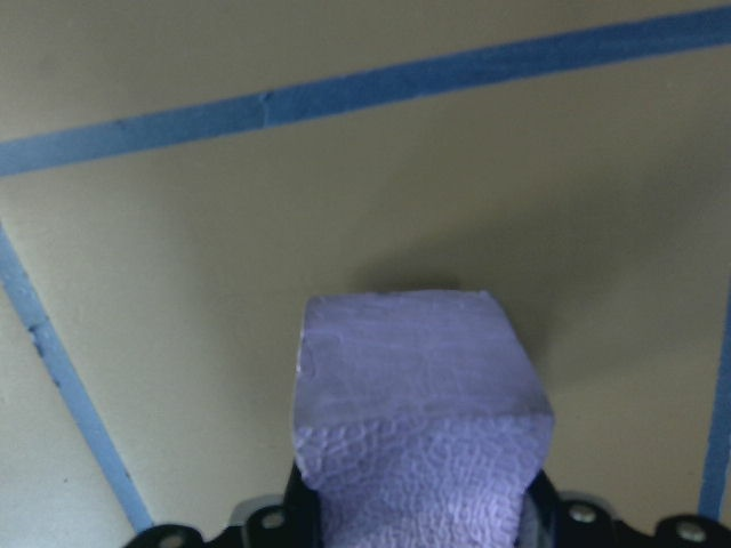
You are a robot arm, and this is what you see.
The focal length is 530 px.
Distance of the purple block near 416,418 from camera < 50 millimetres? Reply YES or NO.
NO
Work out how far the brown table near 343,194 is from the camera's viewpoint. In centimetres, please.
16.4 centimetres
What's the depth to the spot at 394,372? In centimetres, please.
12.4 centimetres
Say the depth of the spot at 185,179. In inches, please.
6.4 inches
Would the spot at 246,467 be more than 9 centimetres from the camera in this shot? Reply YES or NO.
YES
